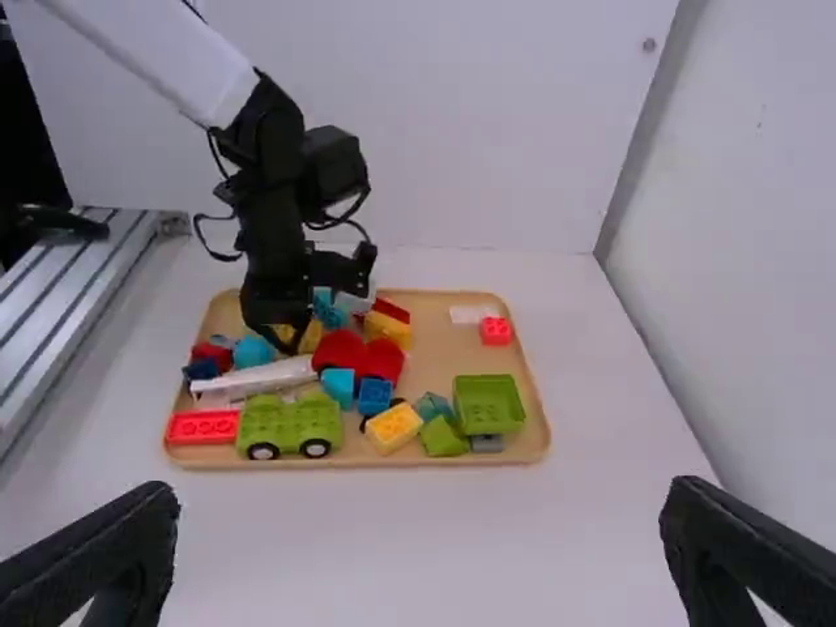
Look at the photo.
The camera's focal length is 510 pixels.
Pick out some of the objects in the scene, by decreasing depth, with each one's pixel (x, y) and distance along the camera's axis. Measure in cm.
- red toy brick: [493, 331]; 62.7 cm
- wooden tray: [442, 350]; 61.6 cm
- yellow toy brick: [378, 324]; 59.8 cm
- red toy brick: [340, 348]; 56.5 cm
- red toy brick: [385, 359]; 55.9 cm
- red toy brick: [222, 355]; 54.1 cm
- green toy brick: [483, 404]; 53.0 cm
- blue toy brick: [375, 393]; 52.4 cm
- green toy brick: [430, 405]; 52.4 cm
- blue toy brick: [337, 383]; 52.2 cm
- blue toy brick: [203, 369]; 51.7 cm
- blue toy brick: [491, 443]; 50.6 cm
- yellow toy brick: [395, 427]; 49.6 cm
- green toy brick: [439, 439]; 49.1 cm
- red toy brick: [197, 427]; 48.8 cm
- green toy car: [271, 427]; 47.9 cm

